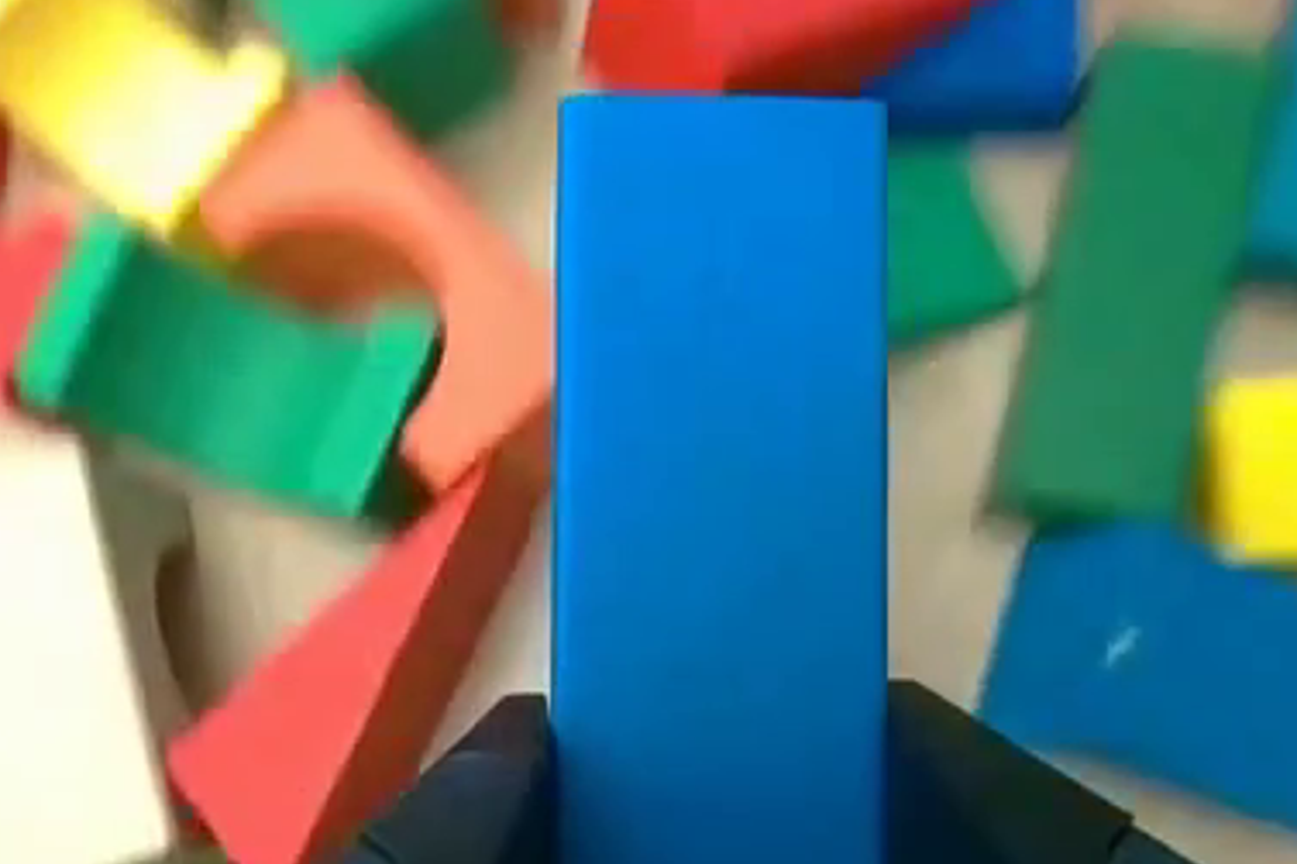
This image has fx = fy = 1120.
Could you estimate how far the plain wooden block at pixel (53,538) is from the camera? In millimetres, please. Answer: 156 mm
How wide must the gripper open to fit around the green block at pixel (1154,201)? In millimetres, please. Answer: 25 mm
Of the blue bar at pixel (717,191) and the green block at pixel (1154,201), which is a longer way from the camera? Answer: the green block
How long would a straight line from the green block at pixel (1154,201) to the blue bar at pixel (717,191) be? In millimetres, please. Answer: 93 mm
